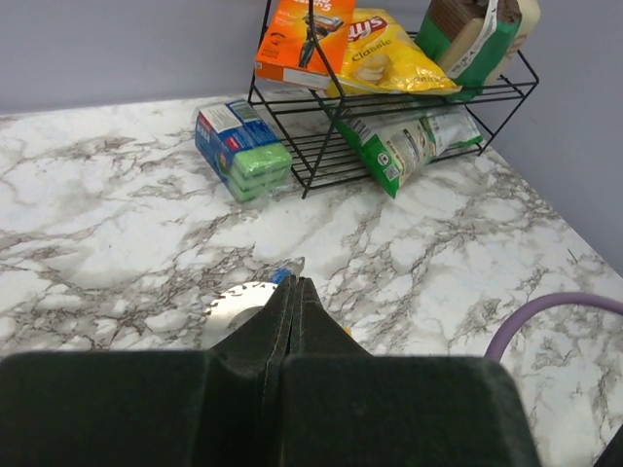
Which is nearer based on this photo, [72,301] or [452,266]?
[72,301]

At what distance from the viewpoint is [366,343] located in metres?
0.45

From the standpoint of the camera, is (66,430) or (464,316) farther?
(464,316)

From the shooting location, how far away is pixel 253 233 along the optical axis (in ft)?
1.60

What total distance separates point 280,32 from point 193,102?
0.20 metres

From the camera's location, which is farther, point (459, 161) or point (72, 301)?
point (459, 161)

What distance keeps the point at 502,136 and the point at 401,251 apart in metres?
0.46

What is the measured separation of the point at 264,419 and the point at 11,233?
45.9cm

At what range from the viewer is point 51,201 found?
1.400ft

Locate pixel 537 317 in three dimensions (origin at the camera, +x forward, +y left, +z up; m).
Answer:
(0.555, -0.329, -0.117)

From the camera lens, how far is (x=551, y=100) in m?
0.73

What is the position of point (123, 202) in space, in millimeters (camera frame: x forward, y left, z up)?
(455, 229, 42)

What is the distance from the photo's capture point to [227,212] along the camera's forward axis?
0.49 meters

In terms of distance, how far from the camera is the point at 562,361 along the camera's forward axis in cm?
52.0

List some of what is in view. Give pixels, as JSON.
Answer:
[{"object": "ring", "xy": [230, 304]}]

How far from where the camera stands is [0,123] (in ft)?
1.53

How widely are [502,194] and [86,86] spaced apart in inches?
27.75

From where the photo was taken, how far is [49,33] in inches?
17.30
